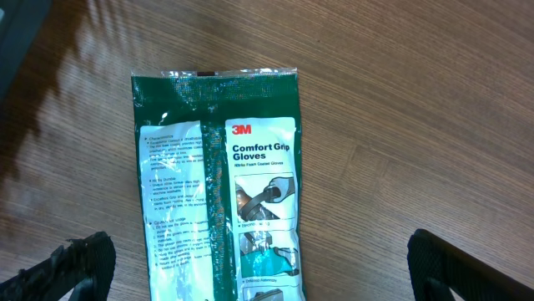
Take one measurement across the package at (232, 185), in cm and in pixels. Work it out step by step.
True size ≈ 13.4 cm
Opposite edges: (140, 188), (301, 183)
Size in the image = √((301 - 140)² + (188 - 183)²) = 161 px
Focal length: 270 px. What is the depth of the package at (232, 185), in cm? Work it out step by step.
Depth = focal length · true size / size in the image = 270 · 13.4 / 161 = 22.5 cm
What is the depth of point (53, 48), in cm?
22.4
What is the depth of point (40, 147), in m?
0.22
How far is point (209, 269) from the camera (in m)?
0.22
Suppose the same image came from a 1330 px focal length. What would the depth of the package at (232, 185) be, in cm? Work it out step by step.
Depth = focal length · true size / size in the image = 1330 · 13.4 / 161 = 110.7 cm
